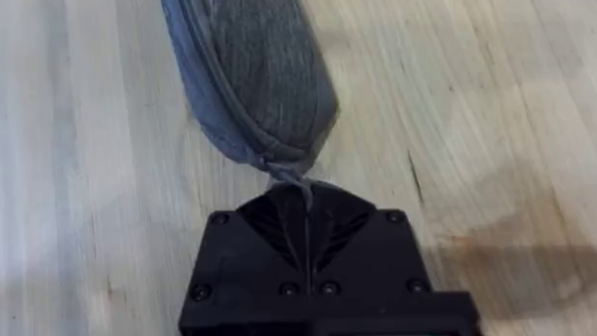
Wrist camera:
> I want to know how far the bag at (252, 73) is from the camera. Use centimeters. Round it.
17
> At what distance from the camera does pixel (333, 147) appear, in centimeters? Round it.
22
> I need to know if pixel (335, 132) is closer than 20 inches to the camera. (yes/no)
yes
